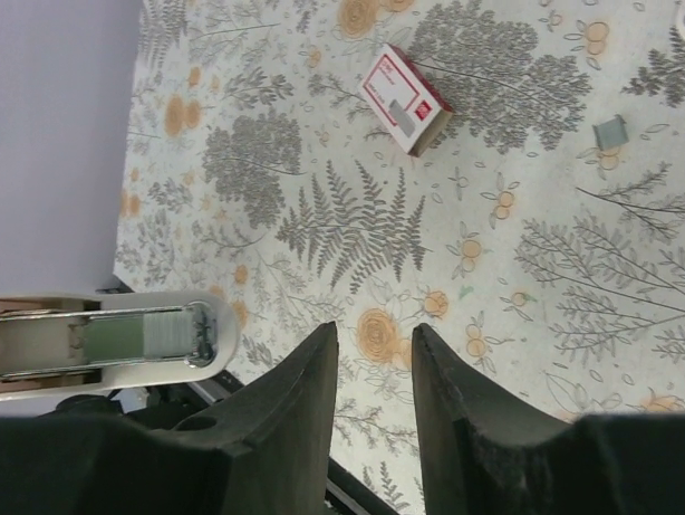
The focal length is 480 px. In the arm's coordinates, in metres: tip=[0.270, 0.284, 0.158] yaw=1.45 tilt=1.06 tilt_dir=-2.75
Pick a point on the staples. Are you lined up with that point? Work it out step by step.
Staples: at (166, 333)
Where the gripper would land if it went straight down: (559, 302)
Error right in the picture ≈ -0.032 m
Error up in the picture ≈ 0.002 m
Picture right, in the arm's axes = (cos(yaw), sin(yaw)) = (cos(1.45), sin(1.45)) = (0.121, 0.993)
Picture up, in the arm's axes = (-sin(yaw), cos(yaw)) = (-0.993, 0.121)
Move = error right × picture right + error up × picture up = -0.032 × (0.121, 0.993) + 0.002 × (-0.993, 0.121) = (-0.006, -0.032) m
New position = tip + move = (0.270, 0.284) + (-0.006, -0.032) = (0.264, 0.252) m
Length of the move = √((-0.006)² + (-0.032)²) = 0.033 m
Lined up (within 0.02 m)? 0.033 ≥ 0.02, so no
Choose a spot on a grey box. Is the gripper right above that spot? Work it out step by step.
Grey box: at (609, 134)
Where the gripper would land if it went straight down: (559, 302)
Error right in the picture ≈ 0.027 m
Error up in the picture ≈ 0.086 m
Picture right, in the arm's axes = (cos(yaw), sin(yaw)) = (cos(1.45), sin(1.45)) = (0.121, 0.993)
Picture up, in the arm's axes = (-sin(yaw), cos(yaw)) = (-0.993, 0.121)
Move = error right × picture right + error up × picture up = 0.027 × (0.121, 0.993) + 0.086 × (-0.993, 0.121) = (-0.082, 0.037) m
New position = tip + move = (0.270, 0.284) + (-0.082, 0.037) = (0.188, 0.321) m
Length of the move = √((-0.082)² + 0.037²) = 0.090 m
Lined up (within 0.02 m)? 0.090 ≥ 0.02, so no
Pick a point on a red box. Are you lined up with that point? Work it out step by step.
Red box: at (406, 98)
Where the gripper would land if it went straight down: (559, 302)
Error right in the picture ≈ -0.089 m
Error up in the picture ≈ 0.127 m
Picture right, in the arm's axes = (cos(yaw), sin(yaw)) = (cos(1.45), sin(1.45)) = (0.121, 0.993)
Picture up, in the arm's axes = (-sin(yaw), cos(yaw)) = (-0.993, 0.121)
Move = error right × picture right + error up × picture up = -0.089 × (0.121, 0.993) + 0.127 × (-0.993, 0.121) = (-0.137, -0.073) m
New position = tip + move = (0.270, 0.284) + (-0.137, -0.073) = (0.133, 0.211) m
Length of the move = √((-0.137)² + (-0.073)²) = 0.155 m
Lined up (within 0.02 m)? 0.155 ≥ 0.02, so no
